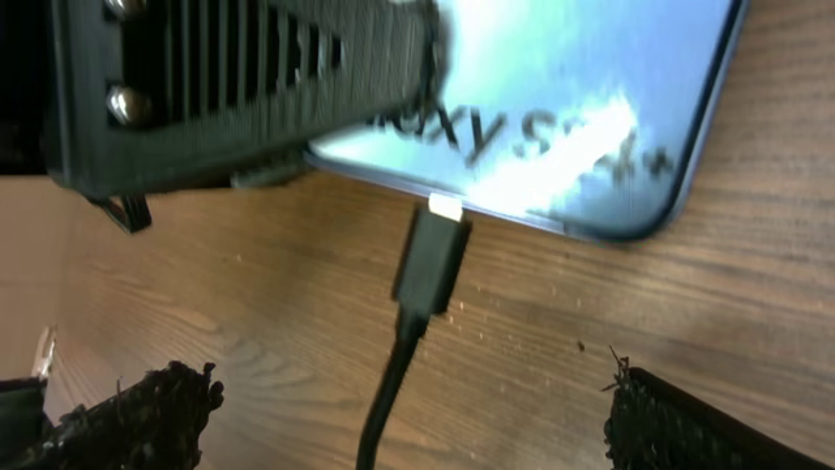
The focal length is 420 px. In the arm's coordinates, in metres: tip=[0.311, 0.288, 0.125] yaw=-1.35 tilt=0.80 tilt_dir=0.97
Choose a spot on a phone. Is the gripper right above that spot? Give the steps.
Phone: pixel (557, 136)
Spot straight below the gripper: (572, 334)
Offset right in the image: about 0.037 m, after correcting for the viewing angle (in raw pixels, the point is left of the landing spot)
Offset up in the image: about 0.048 m
Image right, in the arm's axes = (cos(yaw), sin(yaw)) = (cos(-1.35), sin(-1.35)) = (0.219, -0.976)
Image up, in the arm's axes = (-sin(yaw), cos(yaw)) = (0.976, 0.219)
Move = offset right * image right + offset up * image up = 0.037 * (0.219, -0.976) + 0.048 * (0.976, 0.219) = (0.055, -0.026) m
New position = tip + move = (0.311, 0.288) + (0.055, -0.026) = (0.366, 0.262) m
Length of the move = sqrt(0.055^2 + (-0.026)^2) = 0.061 m
Lined up (within 0.02 m)? 0.061 >= 0.02, so no
